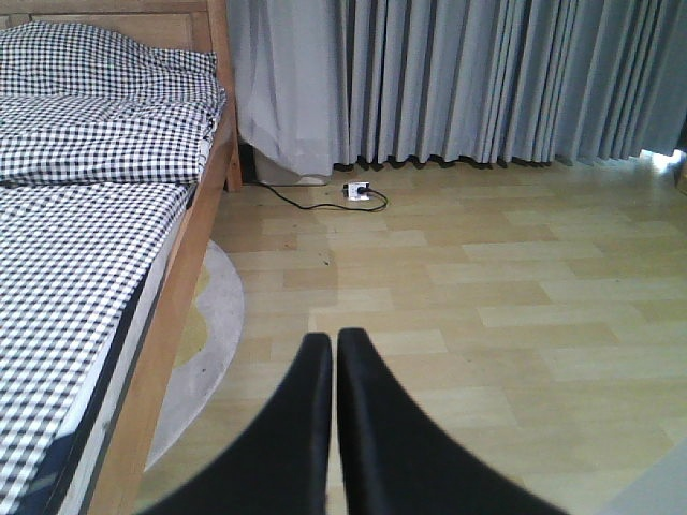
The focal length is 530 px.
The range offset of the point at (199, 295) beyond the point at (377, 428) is 5ft.
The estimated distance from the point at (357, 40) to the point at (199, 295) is 4ft.
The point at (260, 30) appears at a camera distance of 7ft.
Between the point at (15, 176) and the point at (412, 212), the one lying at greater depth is the point at (412, 212).
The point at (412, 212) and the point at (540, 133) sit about 3ft from each other.
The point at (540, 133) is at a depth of 8ft.
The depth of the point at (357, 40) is 7ft.
